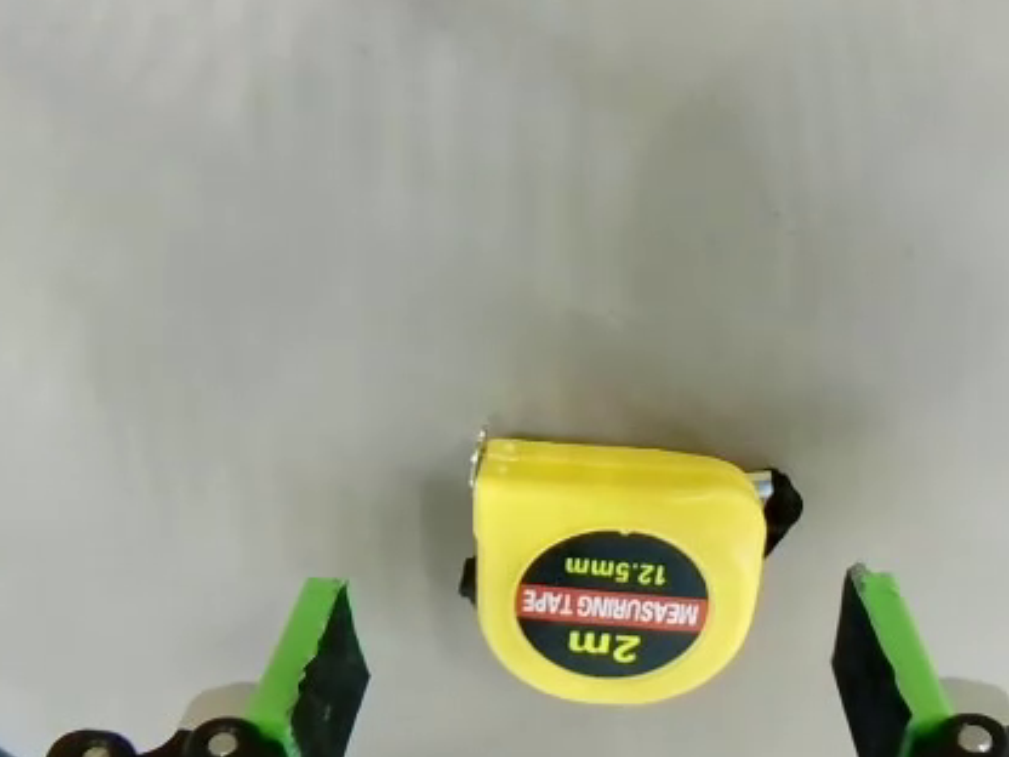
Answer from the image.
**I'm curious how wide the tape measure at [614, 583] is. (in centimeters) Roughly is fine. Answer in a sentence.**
The tape measure at [614, 583] has a width of 6 centimeters.

